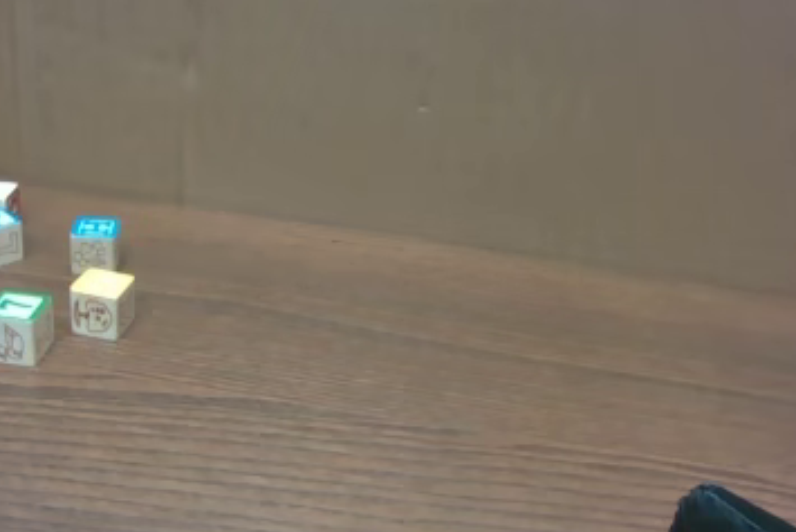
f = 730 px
**Sharing only one half of the picture, left or right, which half would mostly show the cream cube at <99, 297>?
A. left
B. right**
A

**Seen through the front of a slide of this image, which side holds the cream cube at <99, 297>, right or left?
A. right
B. left**
B

